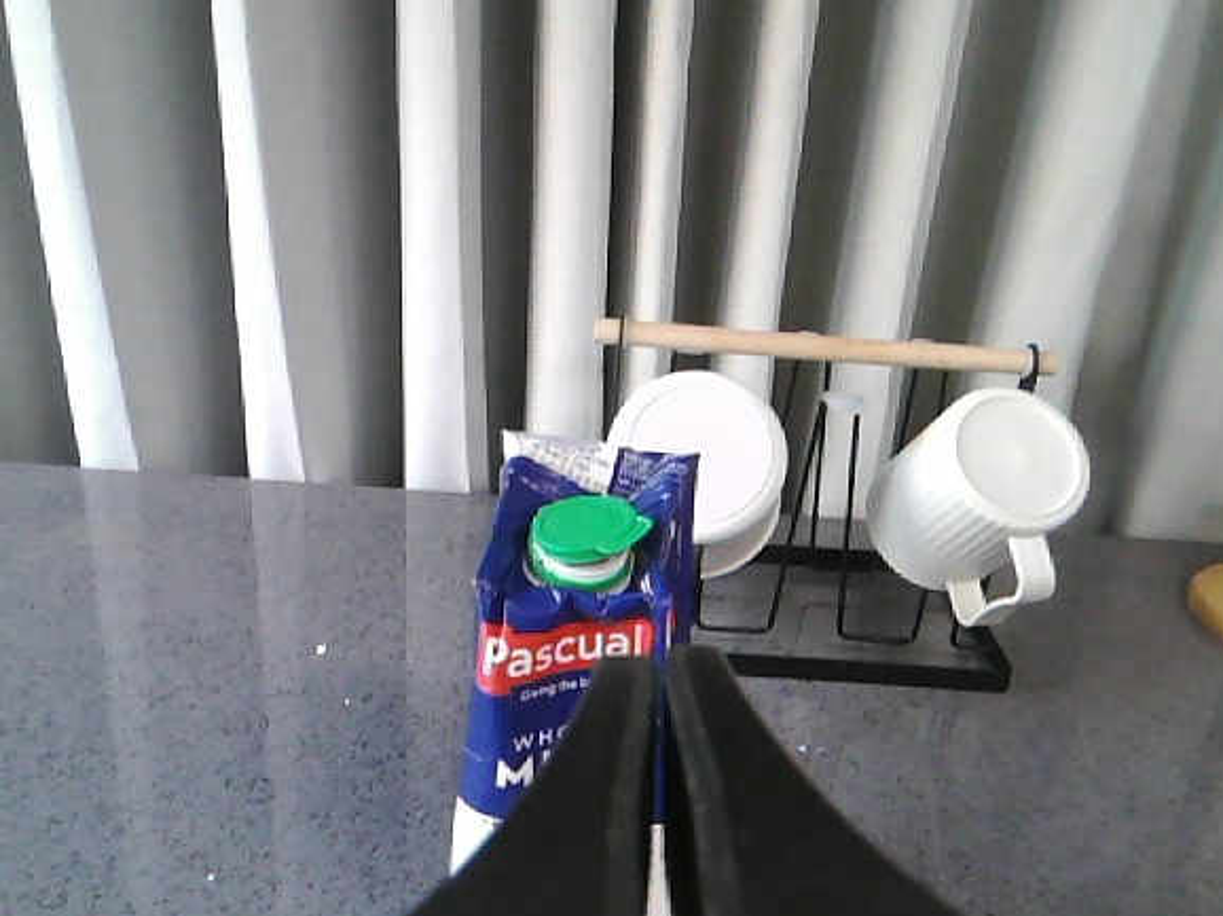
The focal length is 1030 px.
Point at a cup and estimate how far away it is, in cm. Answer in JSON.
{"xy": [965, 502], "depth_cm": 48.2}
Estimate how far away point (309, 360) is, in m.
0.69
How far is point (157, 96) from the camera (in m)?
0.64
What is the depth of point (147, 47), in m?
0.62
